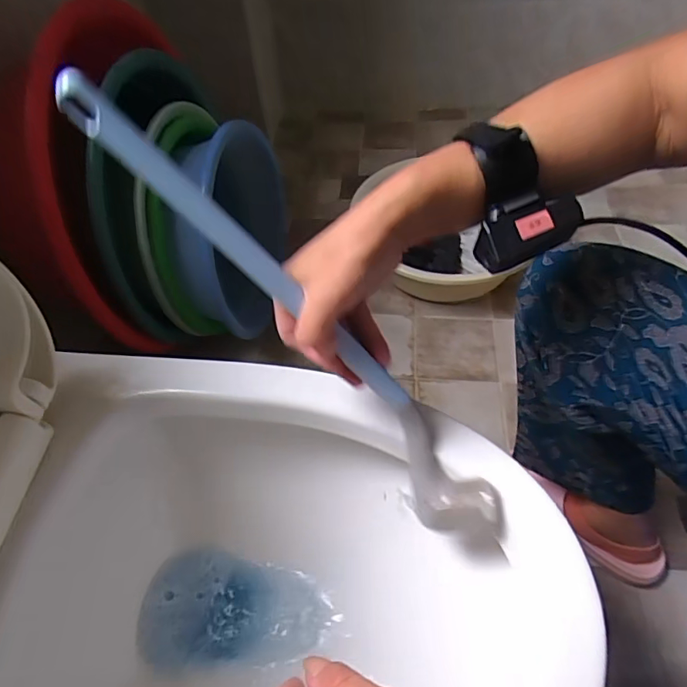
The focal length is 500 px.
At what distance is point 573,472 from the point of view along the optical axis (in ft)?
2.002

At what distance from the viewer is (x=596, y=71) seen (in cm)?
32.5

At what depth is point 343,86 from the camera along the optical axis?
4.464 ft

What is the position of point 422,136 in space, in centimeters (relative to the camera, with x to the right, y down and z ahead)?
(20.2, -53.0, 127.2)

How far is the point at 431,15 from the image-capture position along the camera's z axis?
128.4 cm

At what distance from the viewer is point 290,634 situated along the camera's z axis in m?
0.469

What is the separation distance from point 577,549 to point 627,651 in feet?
1.420

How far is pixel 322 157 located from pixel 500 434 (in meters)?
0.774

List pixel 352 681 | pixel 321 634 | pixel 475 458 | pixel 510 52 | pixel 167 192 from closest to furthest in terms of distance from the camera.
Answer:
pixel 352 681 < pixel 167 192 < pixel 475 458 < pixel 321 634 < pixel 510 52

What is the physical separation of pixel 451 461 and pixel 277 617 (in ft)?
0.789

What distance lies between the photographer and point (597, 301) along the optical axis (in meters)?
0.423

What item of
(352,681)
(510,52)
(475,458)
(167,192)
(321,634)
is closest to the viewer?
(352,681)

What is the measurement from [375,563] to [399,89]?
1328 millimetres

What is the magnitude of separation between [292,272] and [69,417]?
260mm

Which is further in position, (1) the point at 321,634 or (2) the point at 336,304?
(1) the point at 321,634

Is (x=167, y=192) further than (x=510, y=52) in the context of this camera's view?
No

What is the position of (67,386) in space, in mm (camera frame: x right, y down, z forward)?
(-245, 38, 442)

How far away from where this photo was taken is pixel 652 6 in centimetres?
119.1

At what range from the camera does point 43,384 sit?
0.411m

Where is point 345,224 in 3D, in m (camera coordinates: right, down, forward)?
(0.001, -0.077, 0.320)

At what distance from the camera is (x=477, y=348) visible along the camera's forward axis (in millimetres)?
938

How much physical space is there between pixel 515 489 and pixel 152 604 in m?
0.363

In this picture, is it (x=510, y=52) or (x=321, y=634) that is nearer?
(x=321, y=634)
